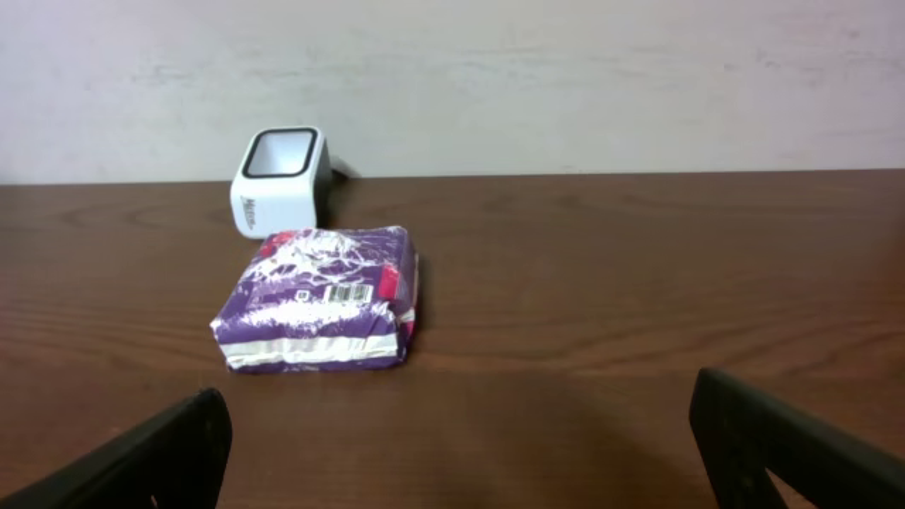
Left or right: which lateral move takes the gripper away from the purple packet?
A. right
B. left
A

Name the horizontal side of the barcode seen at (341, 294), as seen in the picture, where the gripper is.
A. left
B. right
B

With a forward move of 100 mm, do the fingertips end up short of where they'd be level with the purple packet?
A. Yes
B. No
A

